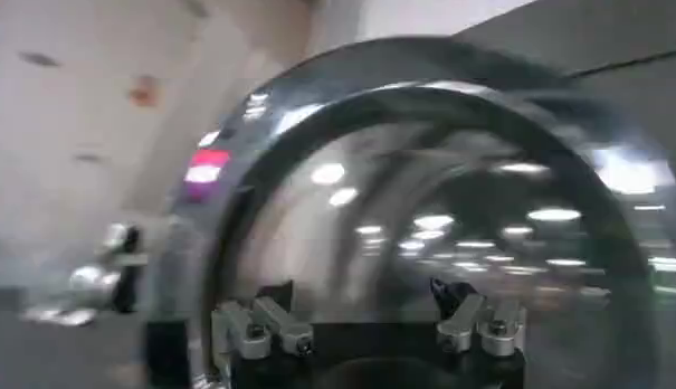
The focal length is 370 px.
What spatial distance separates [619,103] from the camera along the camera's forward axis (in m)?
0.428

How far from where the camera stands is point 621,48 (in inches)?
17.11

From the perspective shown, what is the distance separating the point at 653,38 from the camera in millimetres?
413

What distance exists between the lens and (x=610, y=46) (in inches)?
17.53

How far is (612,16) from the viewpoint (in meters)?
0.452

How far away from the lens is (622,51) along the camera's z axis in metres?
0.434

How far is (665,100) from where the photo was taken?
0.394m

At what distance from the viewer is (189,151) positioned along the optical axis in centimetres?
165.9

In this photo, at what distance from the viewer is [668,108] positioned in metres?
0.390
